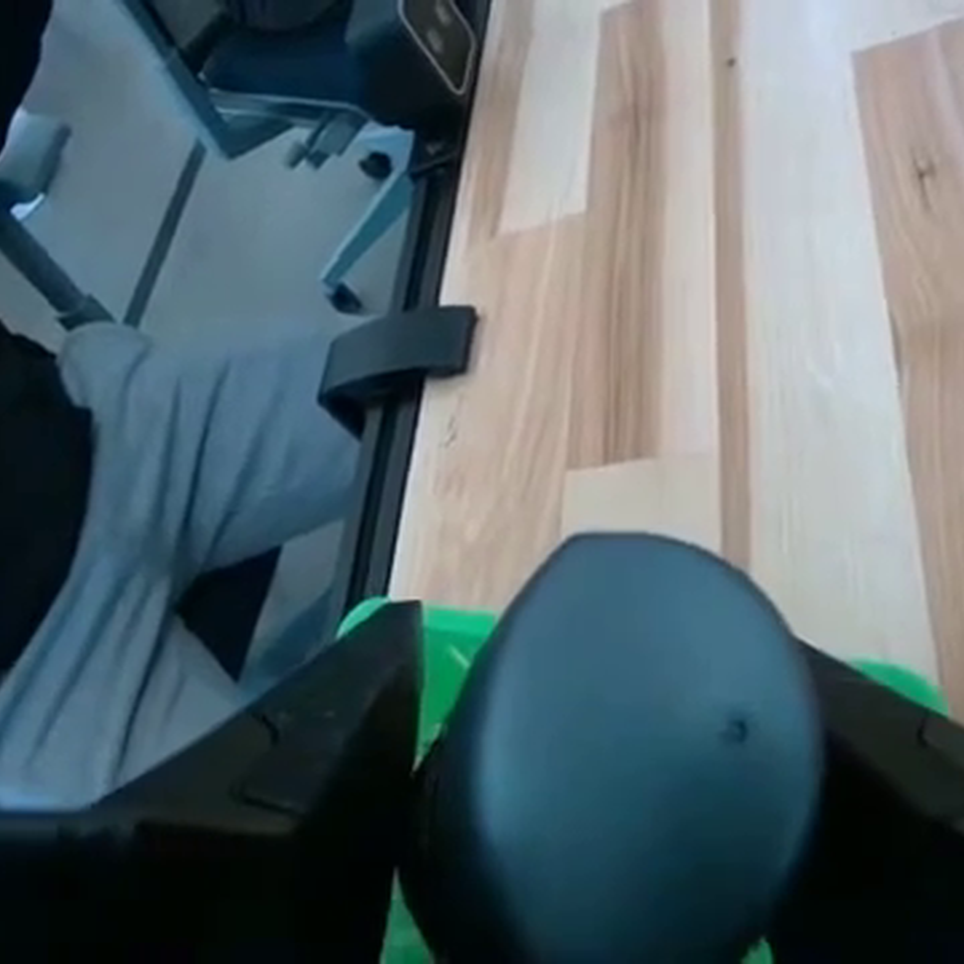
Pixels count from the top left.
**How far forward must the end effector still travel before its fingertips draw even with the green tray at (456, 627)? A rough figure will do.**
5 centimeters

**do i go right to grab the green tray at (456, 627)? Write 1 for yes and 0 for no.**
0

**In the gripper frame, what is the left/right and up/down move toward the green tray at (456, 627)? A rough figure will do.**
left: 1 centimeter, down: 3 centimeters

